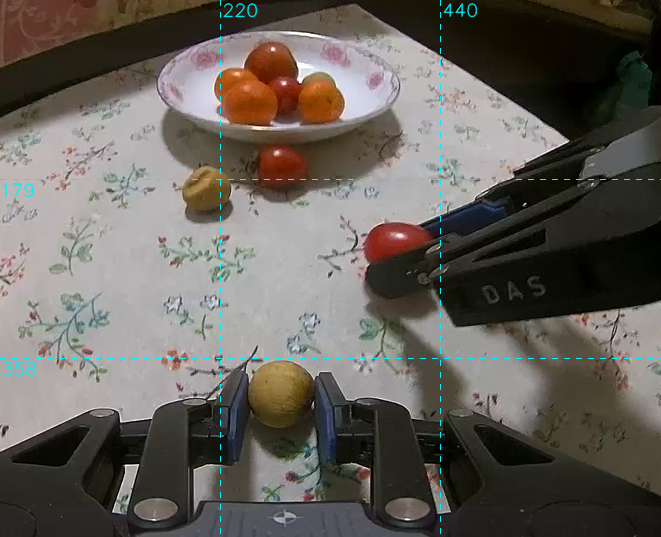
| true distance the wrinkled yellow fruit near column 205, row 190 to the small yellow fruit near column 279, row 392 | 13 centimeters |
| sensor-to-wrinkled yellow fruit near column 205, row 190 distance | 22 centimeters |
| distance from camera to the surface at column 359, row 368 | 18 centimeters |
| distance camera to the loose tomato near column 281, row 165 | 24 centimeters |
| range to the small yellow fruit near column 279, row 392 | 14 centimeters |
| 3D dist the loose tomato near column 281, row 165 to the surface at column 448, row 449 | 19 centimeters |
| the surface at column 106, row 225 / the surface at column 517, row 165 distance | 29 centimeters |
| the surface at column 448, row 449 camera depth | 9 centimeters |
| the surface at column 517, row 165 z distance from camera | 31 centimeters |
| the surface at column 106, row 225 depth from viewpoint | 22 centimeters |
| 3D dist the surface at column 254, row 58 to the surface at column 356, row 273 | 19 centimeters |
